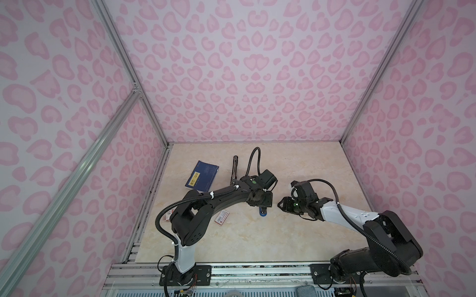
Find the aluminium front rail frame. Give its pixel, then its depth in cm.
(255, 278), 74.3 cm
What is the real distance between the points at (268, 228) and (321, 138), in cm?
72.9
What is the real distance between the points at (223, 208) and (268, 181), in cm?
23.1
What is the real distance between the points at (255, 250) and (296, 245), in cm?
18.4
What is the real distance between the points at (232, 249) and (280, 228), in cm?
24.3
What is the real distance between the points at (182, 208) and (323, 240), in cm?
67.3
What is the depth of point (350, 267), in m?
0.609
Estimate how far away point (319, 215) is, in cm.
65.5
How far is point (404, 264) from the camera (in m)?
0.405
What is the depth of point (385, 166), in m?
0.925
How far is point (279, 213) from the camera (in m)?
0.917
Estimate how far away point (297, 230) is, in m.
0.867
